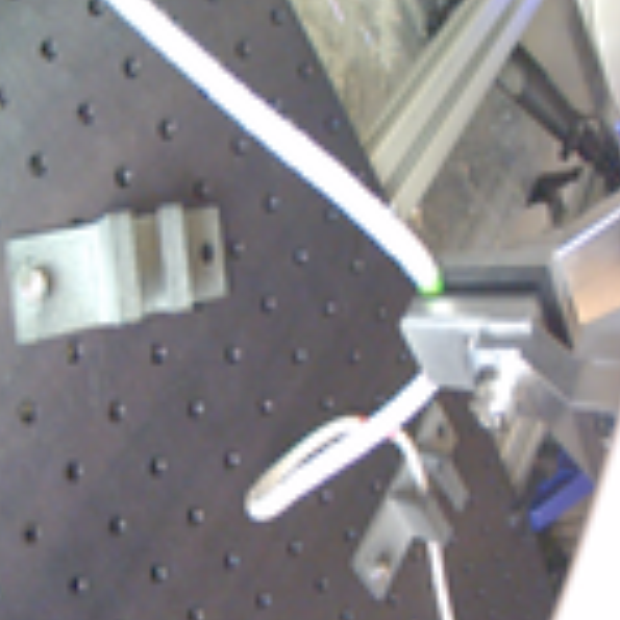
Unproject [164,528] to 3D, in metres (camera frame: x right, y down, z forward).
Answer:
(-0.061, 0.068, 0.218)

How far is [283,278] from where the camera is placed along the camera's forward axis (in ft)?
0.84

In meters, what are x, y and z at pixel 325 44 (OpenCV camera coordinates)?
(0.013, -0.162, 0.431)

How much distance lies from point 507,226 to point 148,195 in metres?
0.49

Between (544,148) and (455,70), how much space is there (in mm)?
350

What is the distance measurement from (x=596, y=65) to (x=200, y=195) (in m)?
0.49

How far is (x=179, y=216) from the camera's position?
198 mm

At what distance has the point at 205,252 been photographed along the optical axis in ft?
0.77

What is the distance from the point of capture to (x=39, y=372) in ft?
0.62

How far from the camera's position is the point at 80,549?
7.76 inches

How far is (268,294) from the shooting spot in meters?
0.25

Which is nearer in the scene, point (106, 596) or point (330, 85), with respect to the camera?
point (106, 596)

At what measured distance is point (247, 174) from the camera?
244mm

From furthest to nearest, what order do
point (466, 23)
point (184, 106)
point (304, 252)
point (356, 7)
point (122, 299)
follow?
1. point (356, 7)
2. point (466, 23)
3. point (304, 252)
4. point (184, 106)
5. point (122, 299)

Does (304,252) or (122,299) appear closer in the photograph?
(122,299)

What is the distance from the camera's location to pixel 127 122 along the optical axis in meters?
0.21

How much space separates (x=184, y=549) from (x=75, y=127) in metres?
0.14

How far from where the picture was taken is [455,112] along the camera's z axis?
35.9cm

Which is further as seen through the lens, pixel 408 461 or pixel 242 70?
pixel 408 461

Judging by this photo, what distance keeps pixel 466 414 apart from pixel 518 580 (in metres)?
0.12

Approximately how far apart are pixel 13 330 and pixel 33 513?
2.04 inches

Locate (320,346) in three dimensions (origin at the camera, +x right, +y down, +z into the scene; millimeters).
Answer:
(5, 13, 267)

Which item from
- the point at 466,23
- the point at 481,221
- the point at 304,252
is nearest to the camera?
the point at 304,252
